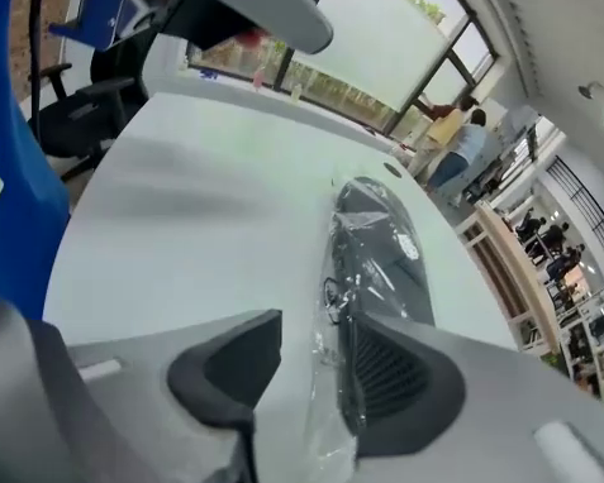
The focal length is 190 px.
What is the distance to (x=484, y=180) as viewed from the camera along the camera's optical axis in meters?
2.737

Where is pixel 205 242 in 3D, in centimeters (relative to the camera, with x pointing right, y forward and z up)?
(-7.2, 13.7, -0.2)

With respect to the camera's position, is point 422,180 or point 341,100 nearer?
point 341,100

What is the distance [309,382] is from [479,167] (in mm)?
3855

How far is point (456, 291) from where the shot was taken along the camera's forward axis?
9.42 inches

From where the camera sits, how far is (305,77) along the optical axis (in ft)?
5.251

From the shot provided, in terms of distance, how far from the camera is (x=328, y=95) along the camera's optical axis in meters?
1.806

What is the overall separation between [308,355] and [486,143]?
3.483 meters

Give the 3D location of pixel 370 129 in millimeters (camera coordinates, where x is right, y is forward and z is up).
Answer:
(901, 2166, 1481)

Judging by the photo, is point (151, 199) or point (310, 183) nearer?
point (151, 199)

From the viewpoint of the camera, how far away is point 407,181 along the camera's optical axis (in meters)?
0.406

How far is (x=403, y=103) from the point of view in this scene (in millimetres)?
1944

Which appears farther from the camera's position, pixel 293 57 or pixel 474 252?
pixel 474 252

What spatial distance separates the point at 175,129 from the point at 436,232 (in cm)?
45.0

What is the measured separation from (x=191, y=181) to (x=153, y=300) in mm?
109

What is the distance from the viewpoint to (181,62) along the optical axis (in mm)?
1106

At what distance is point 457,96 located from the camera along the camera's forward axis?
72.15 inches
